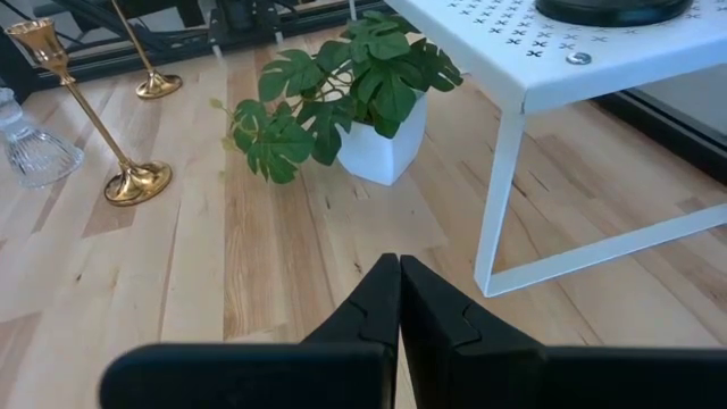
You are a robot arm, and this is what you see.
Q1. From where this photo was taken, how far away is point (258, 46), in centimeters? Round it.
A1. 64 cm

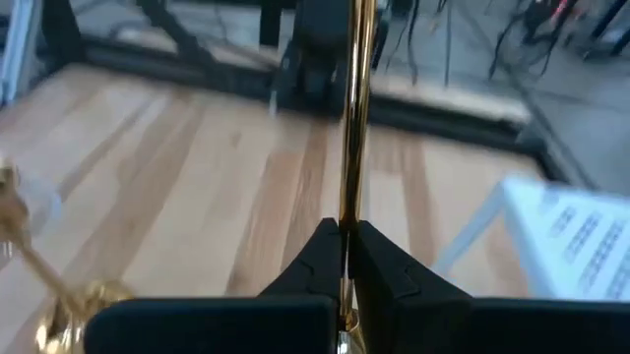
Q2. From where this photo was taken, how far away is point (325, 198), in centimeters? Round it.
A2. 37 cm

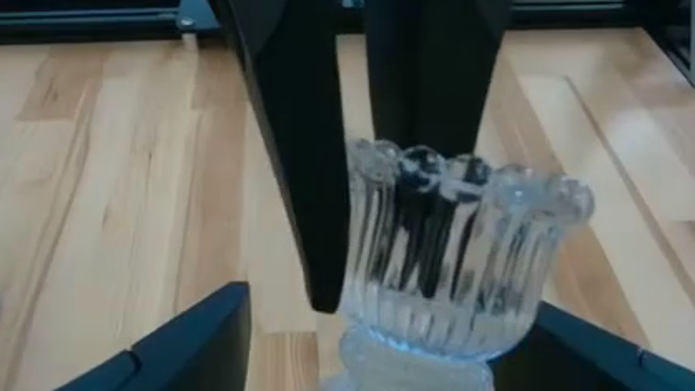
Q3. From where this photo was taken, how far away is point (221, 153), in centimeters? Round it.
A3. 40 cm

